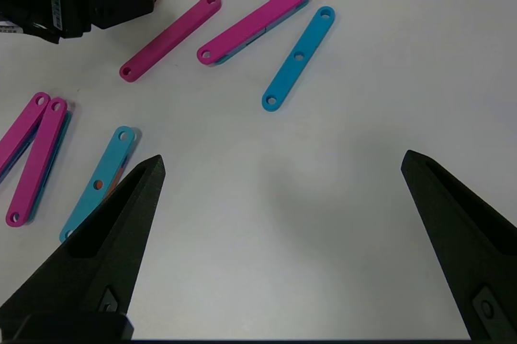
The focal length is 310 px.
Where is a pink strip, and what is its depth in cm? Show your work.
Location: (34, 171)
Opposite edges: (13, 226), (61, 99)
Size in pixels = sqrt((61 - 13)**2 + (226 - 99)**2) = 136 px
Physical size ~ 12.8 cm
Distance = focal length * physical size / size in pixels = 310 * 12.8 / 136 = 29.2 cm
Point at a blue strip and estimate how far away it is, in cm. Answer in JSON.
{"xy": [277, 92], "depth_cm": 28.3}
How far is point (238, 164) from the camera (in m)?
0.281
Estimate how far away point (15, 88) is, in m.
0.331
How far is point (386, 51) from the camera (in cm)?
28.9
